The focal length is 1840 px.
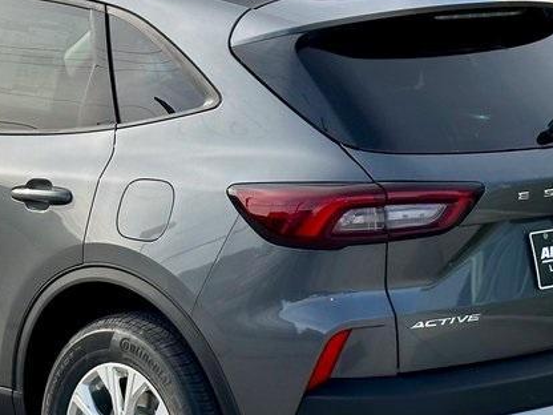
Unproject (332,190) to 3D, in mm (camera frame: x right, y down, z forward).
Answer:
(140, -41, 4586)

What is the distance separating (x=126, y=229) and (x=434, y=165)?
83 cm

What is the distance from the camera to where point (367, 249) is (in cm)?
460

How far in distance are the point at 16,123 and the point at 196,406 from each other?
1108 mm

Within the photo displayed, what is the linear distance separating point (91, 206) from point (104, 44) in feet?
1.74

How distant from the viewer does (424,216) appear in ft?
15.2

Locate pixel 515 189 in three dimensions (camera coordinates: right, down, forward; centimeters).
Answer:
(61, -5, 479)

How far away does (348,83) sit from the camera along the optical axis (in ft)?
15.9

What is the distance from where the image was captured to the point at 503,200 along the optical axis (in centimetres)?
476

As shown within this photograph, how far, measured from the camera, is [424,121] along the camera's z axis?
4812 mm

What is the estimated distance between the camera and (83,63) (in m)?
5.26

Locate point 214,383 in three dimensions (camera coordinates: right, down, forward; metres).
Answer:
(-0.16, 0.45, 4.73)

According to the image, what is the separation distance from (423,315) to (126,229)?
0.83 metres

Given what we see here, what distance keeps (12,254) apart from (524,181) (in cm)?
145

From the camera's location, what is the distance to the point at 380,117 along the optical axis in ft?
15.6

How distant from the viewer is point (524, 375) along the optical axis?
4.81 meters

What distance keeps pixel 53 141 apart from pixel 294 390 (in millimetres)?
1107

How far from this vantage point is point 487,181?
4.74 m
